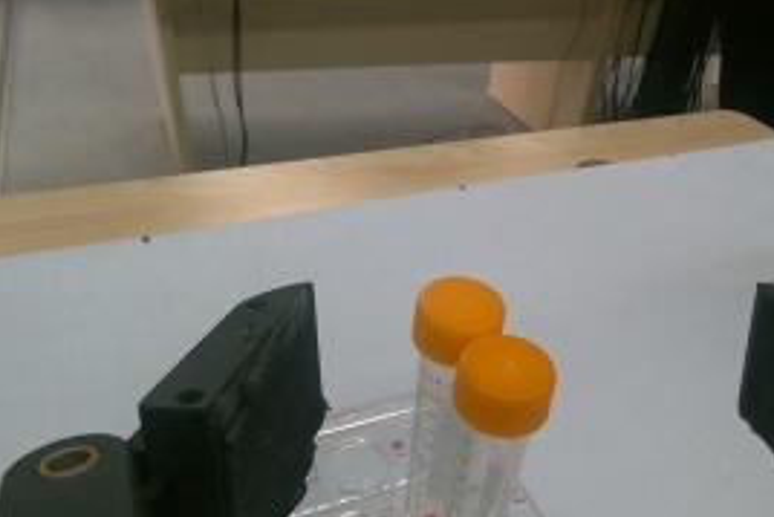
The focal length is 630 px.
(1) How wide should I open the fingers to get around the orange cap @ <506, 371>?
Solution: 0.7 inches
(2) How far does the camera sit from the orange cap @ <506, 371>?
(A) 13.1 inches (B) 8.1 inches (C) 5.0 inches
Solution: (C)
